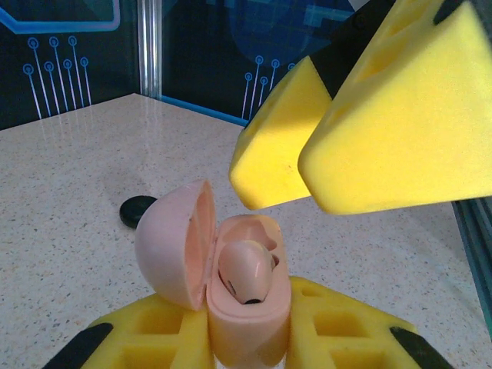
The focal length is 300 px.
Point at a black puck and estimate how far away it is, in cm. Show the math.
Pixel: (134, 207)
Opposite edges: (124, 223), (143, 195)
Size in pixels = sqrt((143 - 124)**2 + (223 - 195)**2) = 34 px
Real size ~ 4.0 cm
Distance from the camera = focal length * real size / size in pixels = 300 * 4.0 / 34 = 35.3 cm
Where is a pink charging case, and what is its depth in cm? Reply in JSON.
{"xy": [180, 244], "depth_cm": 6.2}
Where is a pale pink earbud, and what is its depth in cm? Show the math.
Pixel: (247, 264)
Opposite edges: (247, 240), (247, 304)
Size in pixels = 304 - 240 = 64 px
Real size ~ 1.4 cm
Distance from the camera = focal length * real size / size in pixels = 300 * 1.4 / 64 = 6.6 cm
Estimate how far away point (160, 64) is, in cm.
72.7
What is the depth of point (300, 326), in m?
0.062
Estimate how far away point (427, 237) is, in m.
0.400
